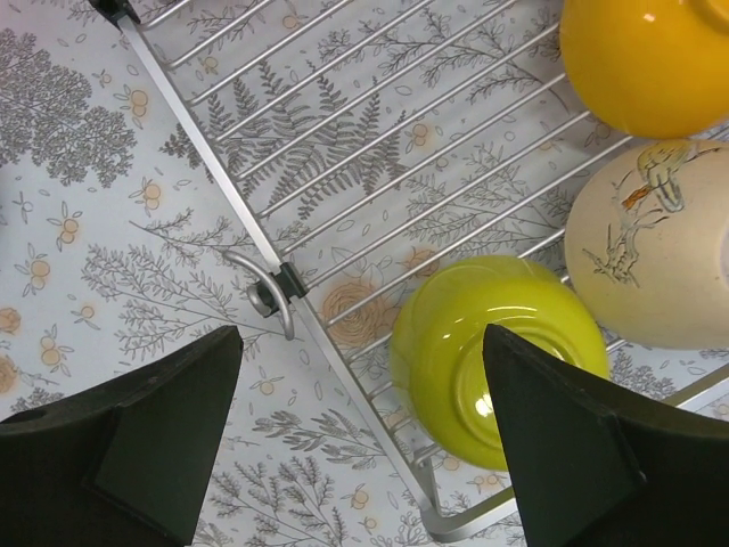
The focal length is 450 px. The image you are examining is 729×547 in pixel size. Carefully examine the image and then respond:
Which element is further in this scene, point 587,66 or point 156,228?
point 156,228

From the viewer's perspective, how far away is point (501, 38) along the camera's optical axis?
0.27 m

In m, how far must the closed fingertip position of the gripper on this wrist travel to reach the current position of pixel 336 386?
0.16

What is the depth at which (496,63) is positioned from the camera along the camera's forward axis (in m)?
0.27

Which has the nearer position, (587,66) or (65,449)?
(65,449)

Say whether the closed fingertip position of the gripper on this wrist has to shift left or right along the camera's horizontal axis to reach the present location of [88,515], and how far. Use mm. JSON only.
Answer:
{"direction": "left", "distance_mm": 42}

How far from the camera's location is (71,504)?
6.5cm

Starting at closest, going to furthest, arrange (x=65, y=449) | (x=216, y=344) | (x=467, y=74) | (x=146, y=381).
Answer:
(x=65, y=449) → (x=146, y=381) → (x=216, y=344) → (x=467, y=74)

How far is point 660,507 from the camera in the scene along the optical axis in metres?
0.06

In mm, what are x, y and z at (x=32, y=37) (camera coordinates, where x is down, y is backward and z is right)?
(-155, -284, -213)

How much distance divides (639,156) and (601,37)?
0.194 ft

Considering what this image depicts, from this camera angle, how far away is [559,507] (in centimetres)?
9.2

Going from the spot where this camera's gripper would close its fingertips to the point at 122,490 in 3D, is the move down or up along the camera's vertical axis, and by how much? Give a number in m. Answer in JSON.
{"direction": "down", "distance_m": 0.018}

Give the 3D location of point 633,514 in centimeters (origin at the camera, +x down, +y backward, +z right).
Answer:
(3.6, -6.8, 4.1)

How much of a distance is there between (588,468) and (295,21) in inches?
11.41

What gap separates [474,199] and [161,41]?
0.22m

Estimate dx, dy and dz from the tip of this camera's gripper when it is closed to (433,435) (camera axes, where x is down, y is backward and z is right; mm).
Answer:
(56, -63, 34)

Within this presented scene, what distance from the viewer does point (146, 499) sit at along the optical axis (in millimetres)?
87

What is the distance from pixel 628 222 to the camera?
20.2cm

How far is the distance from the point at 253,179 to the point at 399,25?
132mm

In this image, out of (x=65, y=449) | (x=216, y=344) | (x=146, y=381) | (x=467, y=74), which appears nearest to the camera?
(x=65, y=449)

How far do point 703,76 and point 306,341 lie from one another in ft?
0.81

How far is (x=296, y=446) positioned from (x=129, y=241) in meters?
0.18

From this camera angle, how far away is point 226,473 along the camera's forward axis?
1.005 feet

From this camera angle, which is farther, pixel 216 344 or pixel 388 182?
pixel 388 182

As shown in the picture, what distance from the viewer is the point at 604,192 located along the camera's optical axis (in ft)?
0.72

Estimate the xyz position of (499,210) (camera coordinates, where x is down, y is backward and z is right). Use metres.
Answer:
(-0.043, -0.284, 0.085)
